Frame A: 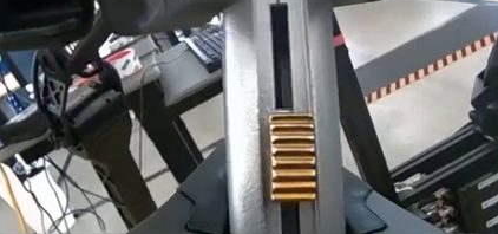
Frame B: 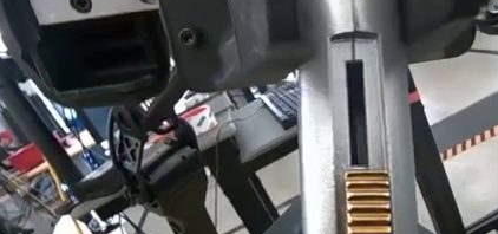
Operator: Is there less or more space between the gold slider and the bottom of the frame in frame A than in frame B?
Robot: more
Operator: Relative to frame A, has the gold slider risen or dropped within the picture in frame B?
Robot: dropped
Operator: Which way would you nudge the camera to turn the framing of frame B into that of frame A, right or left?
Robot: right
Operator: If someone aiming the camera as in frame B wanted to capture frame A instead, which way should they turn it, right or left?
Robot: right
